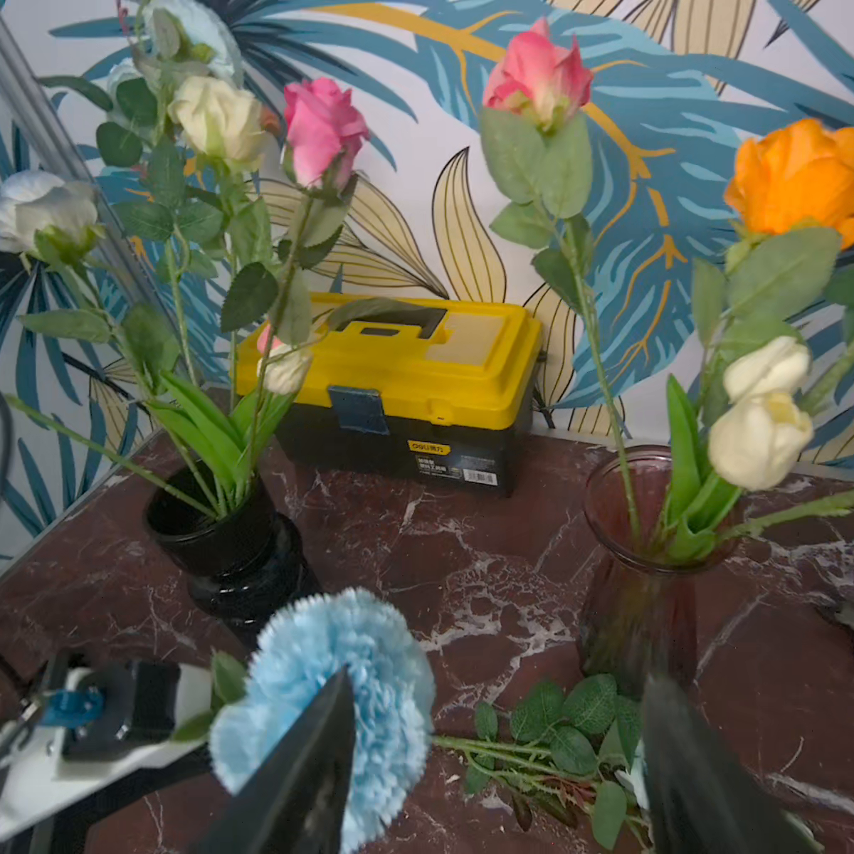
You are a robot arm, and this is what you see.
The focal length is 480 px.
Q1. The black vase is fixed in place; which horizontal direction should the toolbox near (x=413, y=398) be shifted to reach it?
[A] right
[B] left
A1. B

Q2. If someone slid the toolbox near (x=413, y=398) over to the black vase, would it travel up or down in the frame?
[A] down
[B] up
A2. A

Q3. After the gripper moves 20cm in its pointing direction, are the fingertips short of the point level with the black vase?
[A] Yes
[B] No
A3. A

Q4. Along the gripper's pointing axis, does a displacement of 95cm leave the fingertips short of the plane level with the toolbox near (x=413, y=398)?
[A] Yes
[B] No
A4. B

